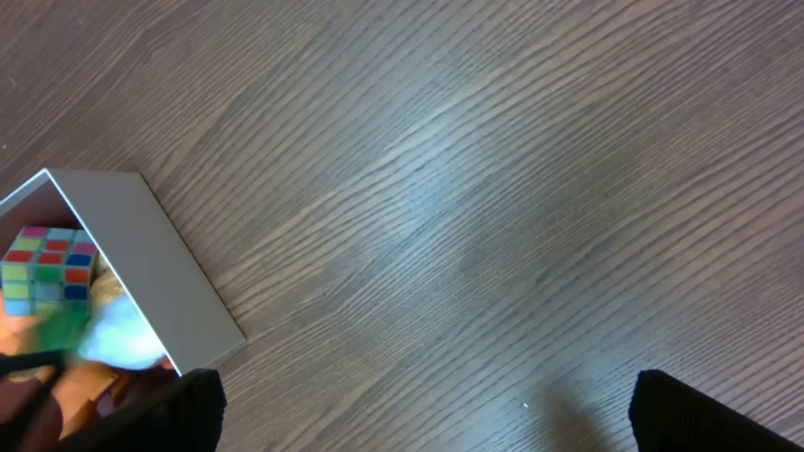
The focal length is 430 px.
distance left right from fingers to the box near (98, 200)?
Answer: Left: 25.9 cm
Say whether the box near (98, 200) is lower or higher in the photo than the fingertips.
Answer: Higher
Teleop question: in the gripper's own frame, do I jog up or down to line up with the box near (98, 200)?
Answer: Down
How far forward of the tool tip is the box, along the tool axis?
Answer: 24.9 cm
